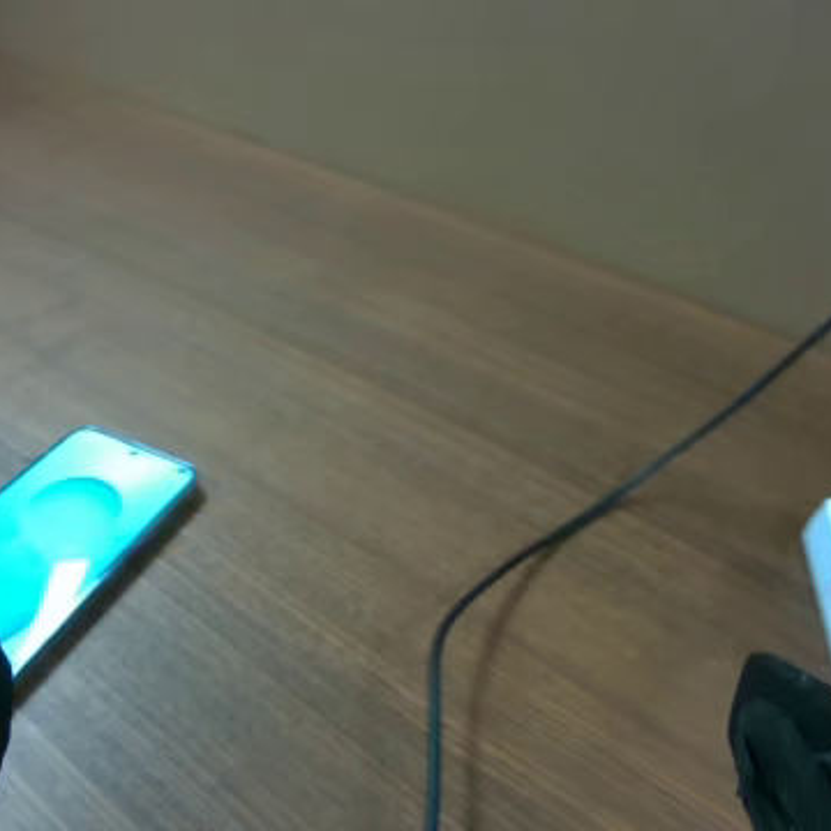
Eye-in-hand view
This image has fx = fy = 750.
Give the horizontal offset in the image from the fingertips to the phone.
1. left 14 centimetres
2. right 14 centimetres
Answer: 1.
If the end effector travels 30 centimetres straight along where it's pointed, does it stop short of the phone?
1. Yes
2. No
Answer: 2.
